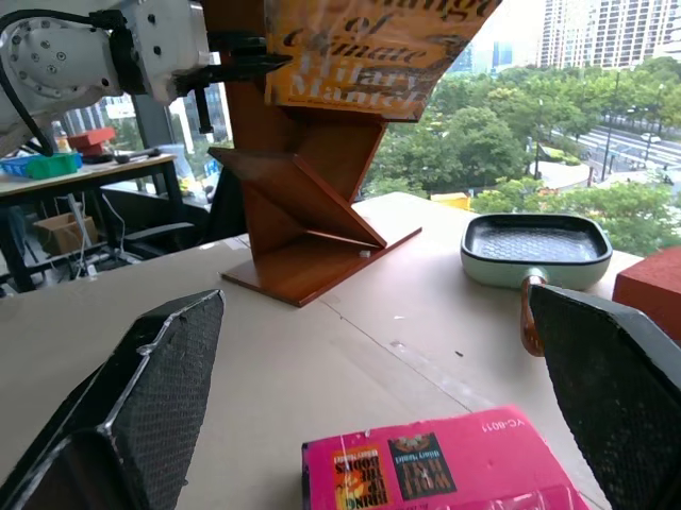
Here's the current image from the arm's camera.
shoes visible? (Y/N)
N
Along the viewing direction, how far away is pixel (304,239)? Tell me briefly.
About 646 mm from the camera.
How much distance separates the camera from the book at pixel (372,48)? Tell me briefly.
Around 371 mm.
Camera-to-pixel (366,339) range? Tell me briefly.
402 mm, roughly.
